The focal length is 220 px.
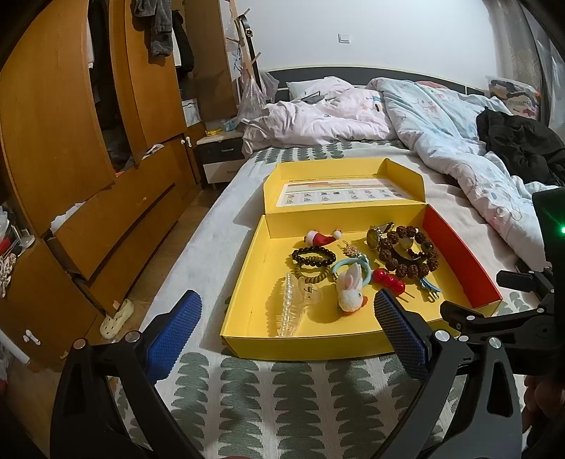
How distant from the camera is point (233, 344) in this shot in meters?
0.21

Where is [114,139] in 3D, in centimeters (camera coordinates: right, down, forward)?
(-92.6, -49.5, 84.8)

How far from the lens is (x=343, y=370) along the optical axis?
204 mm

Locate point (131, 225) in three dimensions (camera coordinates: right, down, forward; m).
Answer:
(-0.683, -0.020, 0.809)

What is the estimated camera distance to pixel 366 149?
73.1 cm

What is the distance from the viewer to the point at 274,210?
0.41 metres

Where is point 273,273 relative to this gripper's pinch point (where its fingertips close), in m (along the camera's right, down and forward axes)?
(-0.016, 0.035, 0.213)

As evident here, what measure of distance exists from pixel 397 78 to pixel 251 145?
130.7cm

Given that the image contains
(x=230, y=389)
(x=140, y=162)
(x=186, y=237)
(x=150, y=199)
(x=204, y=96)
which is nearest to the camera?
(x=230, y=389)

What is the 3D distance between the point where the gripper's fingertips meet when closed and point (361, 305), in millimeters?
160

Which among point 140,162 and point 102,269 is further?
point 140,162

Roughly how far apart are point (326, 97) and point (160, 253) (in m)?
1.31

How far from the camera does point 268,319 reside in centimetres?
27.2

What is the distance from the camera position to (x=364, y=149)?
734 mm

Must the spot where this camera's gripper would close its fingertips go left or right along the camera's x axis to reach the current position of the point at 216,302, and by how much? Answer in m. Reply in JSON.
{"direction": "left", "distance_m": 0.100}

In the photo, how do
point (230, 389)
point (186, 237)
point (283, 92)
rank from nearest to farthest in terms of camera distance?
point (230, 389)
point (186, 237)
point (283, 92)

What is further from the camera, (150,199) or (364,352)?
(150,199)

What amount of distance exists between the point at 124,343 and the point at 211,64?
1.92 m

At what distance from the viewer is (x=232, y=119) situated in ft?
5.04

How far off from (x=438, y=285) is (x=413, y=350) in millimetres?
262

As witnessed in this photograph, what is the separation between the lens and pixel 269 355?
8.36 inches

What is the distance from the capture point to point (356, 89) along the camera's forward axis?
3.218 ft

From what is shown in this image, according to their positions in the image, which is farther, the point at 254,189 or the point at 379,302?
the point at 254,189

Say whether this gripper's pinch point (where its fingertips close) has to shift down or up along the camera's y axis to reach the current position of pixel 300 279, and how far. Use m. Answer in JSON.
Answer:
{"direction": "down", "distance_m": 0.026}

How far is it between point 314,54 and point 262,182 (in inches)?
54.22

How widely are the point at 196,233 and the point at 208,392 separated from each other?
14.82 inches

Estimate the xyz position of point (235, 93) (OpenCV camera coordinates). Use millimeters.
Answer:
(-381, -1083, 1457)
